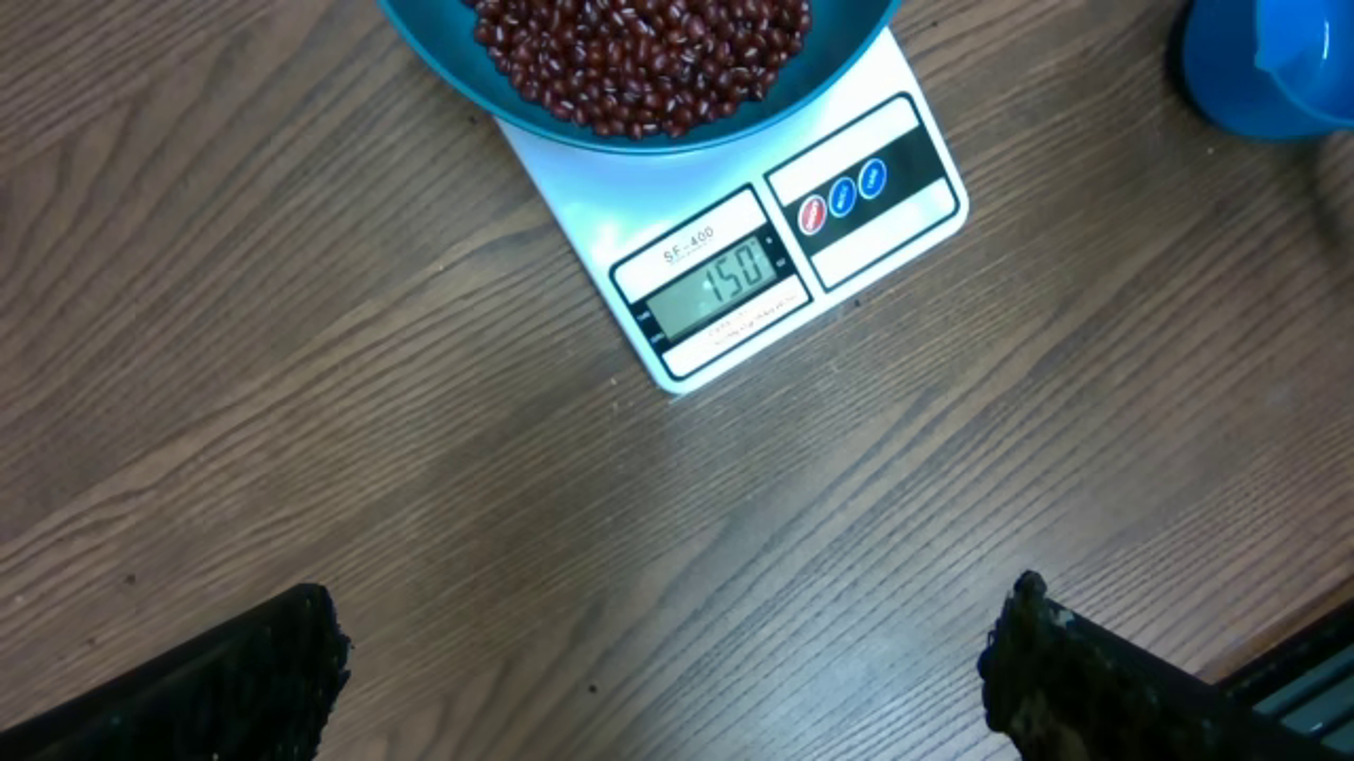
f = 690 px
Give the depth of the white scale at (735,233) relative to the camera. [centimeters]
28.0cm from the camera.
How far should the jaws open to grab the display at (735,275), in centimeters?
Close to 2.2cm.
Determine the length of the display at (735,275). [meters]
0.052m or so.
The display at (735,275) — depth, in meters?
Roughly 0.286m.
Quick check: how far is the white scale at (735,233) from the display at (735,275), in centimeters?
Somewhere around 1.7cm.
